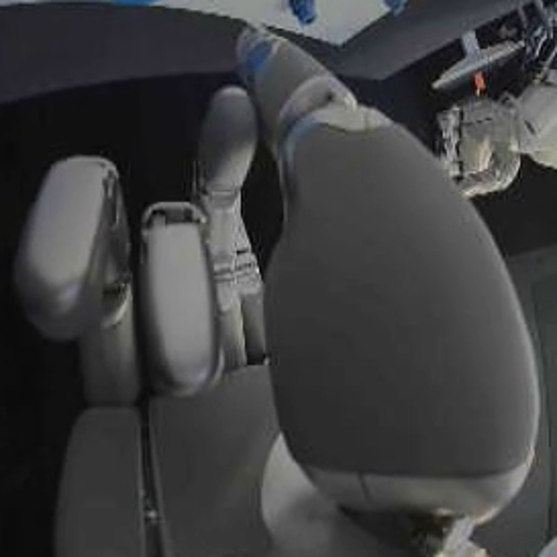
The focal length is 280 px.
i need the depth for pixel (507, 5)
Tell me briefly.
Roughly 33.2 centimetres from the viewpoint.
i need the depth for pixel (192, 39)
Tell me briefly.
Roughly 19.5 centimetres from the viewpoint.
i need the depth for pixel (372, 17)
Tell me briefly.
Roughly 27.0 centimetres from the viewpoint.
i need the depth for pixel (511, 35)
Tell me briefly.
Roughly 92.3 centimetres from the viewpoint.
